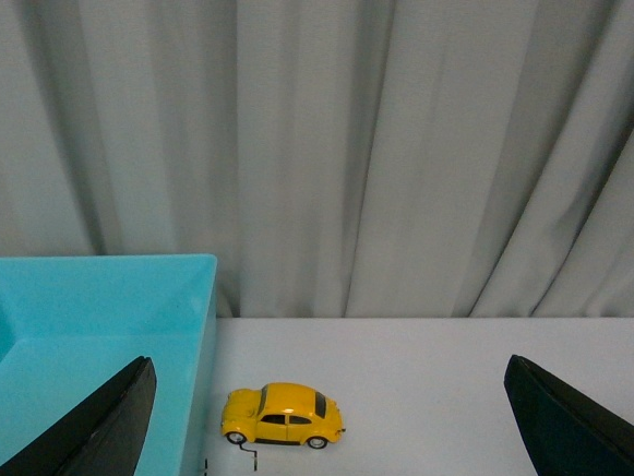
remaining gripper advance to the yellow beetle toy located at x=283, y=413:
175 mm
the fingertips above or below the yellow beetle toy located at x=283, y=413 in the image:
above
